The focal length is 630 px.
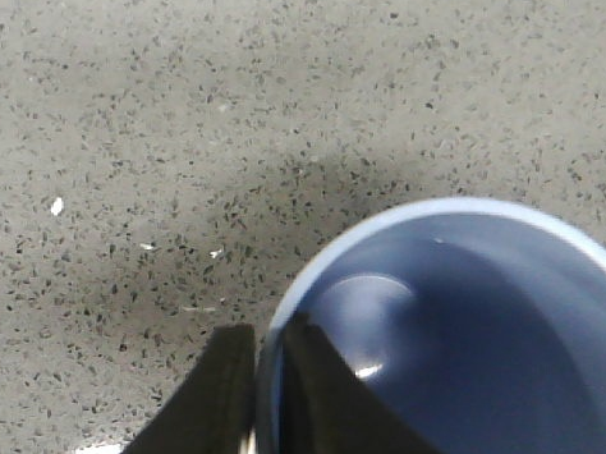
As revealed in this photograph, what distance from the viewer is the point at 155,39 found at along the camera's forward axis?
0.224m

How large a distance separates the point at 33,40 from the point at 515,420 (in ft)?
0.640

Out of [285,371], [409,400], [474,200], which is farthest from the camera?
[409,400]

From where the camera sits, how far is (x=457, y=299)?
175 mm

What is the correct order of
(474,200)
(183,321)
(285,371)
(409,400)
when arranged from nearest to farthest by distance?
(285,371) < (474,200) < (409,400) < (183,321)

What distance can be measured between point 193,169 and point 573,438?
14.2 cm

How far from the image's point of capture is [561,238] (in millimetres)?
124

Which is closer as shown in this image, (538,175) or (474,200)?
(474,200)

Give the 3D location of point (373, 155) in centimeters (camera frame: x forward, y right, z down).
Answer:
(22.7, 2.5, -2.6)

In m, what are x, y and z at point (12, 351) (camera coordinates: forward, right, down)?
(0.208, -0.098, 0.042)

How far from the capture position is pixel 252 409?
0.082 m

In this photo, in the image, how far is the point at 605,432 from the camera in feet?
0.424

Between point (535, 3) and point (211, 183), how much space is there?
0.136 metres

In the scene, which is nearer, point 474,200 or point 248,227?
point 474,200

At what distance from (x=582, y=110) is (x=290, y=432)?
0.192 metres

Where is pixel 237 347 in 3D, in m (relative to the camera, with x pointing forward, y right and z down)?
(0.101, -0.011, 0.019)

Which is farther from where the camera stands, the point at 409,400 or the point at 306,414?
the point at 409,400

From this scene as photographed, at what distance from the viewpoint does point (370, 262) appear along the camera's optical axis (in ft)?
0.599

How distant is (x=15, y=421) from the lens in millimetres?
206

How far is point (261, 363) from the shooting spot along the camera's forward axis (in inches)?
4.16

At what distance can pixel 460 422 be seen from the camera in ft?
0.543

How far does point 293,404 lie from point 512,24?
0.636 ft

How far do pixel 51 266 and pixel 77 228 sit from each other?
0.016m
